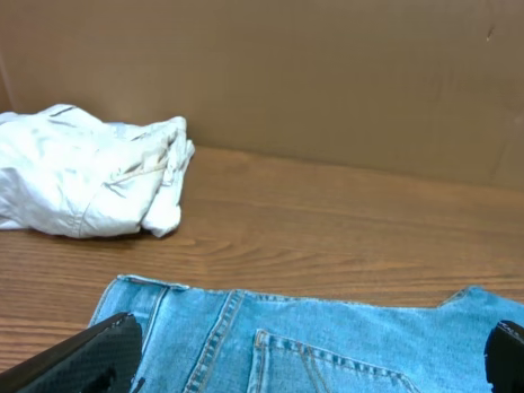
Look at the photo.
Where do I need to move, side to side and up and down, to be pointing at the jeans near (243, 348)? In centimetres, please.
5.6 centimeters to the left / 15.1 centimeters down
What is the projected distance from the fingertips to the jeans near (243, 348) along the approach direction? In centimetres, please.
around 13.3 centimeters
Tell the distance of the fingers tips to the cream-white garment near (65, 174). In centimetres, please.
around 37.1 centimeters
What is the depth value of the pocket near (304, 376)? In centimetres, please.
around 26.9 centimeters
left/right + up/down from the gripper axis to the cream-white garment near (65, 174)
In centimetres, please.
25.1 centimeters to the left / 6.0 centimeters down
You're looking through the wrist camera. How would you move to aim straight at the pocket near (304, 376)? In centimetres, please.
0.9 centimeters to the left / 16.0 centimeters down
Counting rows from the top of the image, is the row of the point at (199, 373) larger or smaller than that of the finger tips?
larger
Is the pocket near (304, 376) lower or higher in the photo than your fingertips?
lower
